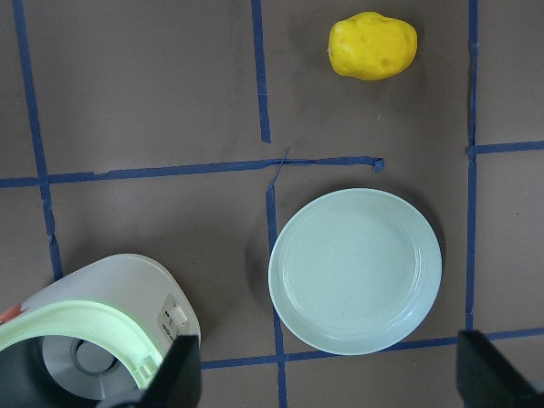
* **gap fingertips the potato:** 32.6 cm
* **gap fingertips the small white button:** 28.8 cm
